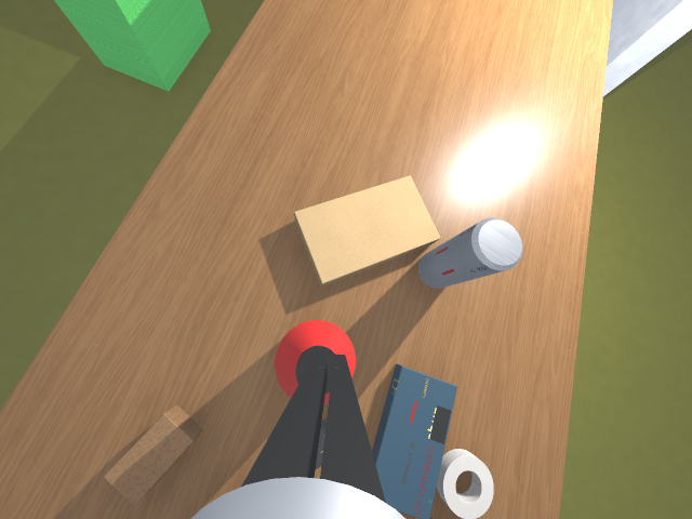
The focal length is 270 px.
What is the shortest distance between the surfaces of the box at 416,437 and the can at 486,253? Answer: roughly 11.1 centimeters
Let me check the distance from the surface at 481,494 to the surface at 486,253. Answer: roughly 27.9 centimeters
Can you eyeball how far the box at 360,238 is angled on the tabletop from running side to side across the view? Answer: roughly 22°
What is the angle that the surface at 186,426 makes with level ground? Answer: roughly 89°
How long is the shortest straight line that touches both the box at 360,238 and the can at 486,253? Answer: roughly 0.9 centimeters
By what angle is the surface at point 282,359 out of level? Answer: roughly 58°
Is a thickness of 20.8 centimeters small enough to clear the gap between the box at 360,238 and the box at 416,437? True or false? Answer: false
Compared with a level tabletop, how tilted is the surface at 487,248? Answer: roughly 1°
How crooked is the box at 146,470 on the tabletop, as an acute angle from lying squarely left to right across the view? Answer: roughly 49°
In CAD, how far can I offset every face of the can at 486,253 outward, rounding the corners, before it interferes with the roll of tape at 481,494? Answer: roughly 19.7 centimeters
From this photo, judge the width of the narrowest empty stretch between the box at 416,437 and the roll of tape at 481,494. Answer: roughly 0.9 centimeters
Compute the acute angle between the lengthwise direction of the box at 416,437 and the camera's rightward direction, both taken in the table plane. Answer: roughly 71°
